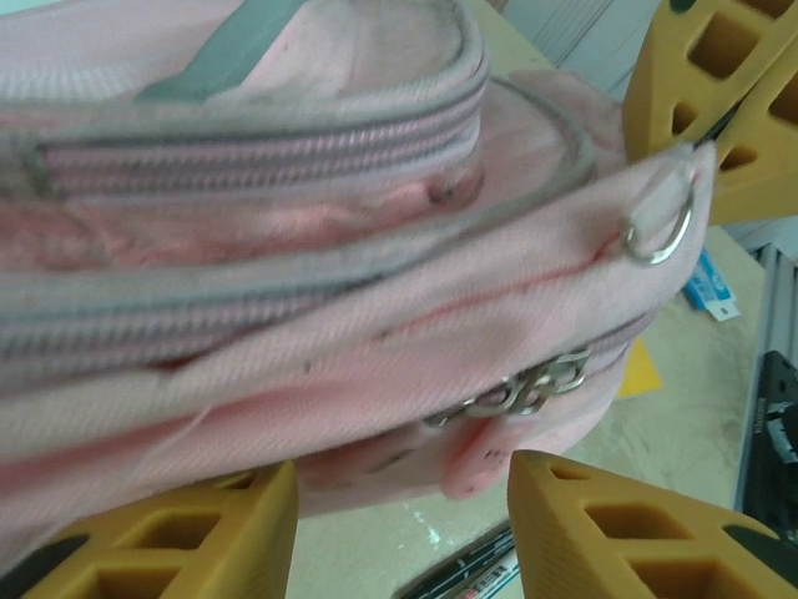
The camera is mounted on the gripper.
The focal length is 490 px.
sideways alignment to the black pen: right by 3 cm
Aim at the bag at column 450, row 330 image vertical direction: up
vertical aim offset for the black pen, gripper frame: down by 15 cm
